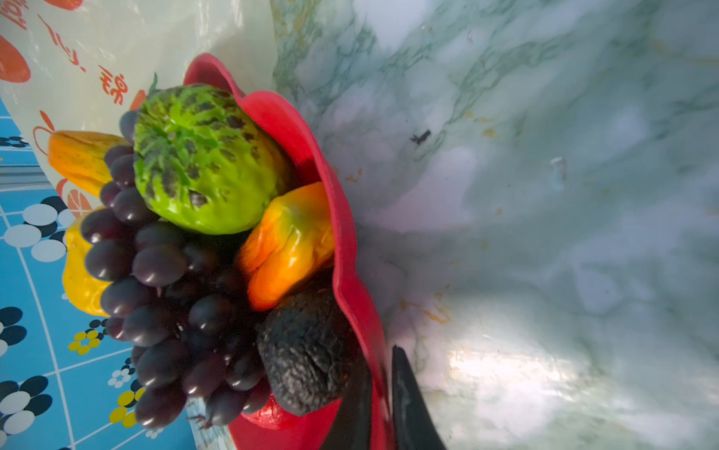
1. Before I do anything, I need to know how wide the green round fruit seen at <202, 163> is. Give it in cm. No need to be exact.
roughly 7cm
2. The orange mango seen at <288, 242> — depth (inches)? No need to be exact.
About 4in.
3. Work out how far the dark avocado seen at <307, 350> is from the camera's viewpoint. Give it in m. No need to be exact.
The dark avocado seen at <307, 350> sits about 0.10m away.
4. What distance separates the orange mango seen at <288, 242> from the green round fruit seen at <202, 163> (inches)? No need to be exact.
approx 2in
